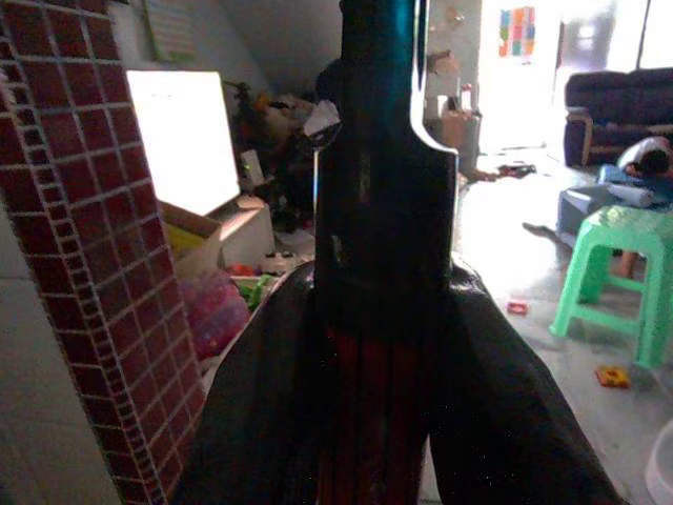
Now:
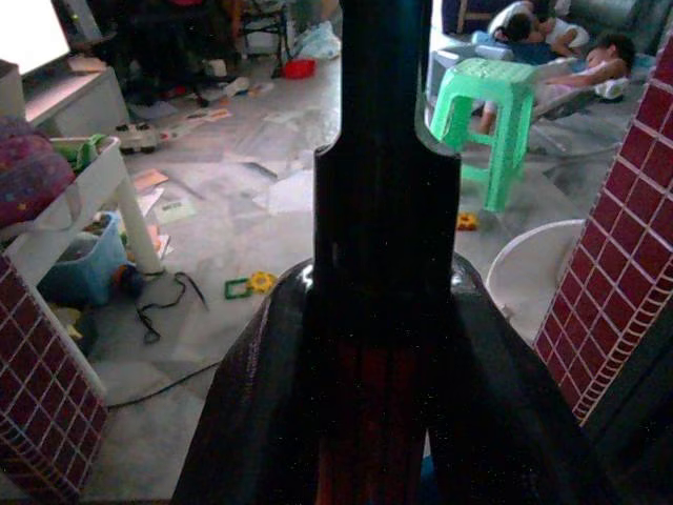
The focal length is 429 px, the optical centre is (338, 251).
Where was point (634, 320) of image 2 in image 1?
out of view
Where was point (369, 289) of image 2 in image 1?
on the gripper
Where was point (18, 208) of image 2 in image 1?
[211, 345]
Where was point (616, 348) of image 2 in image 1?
out of view
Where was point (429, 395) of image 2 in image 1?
on the gripper
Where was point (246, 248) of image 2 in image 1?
hidden
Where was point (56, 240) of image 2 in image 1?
hidden
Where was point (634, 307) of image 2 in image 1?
out of view
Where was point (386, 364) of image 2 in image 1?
on the gripper
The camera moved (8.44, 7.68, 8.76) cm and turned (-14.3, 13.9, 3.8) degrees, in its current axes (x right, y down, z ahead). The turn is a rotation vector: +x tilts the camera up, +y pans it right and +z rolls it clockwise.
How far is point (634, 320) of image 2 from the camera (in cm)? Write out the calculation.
In image 1: out of view, so can't triangulate
Depth by eye ≈ 54.6 cm
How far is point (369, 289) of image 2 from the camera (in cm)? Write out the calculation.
In image 1: it moves with the camera, so can't triangulate
Depth by eye ≈ 6.9 cm
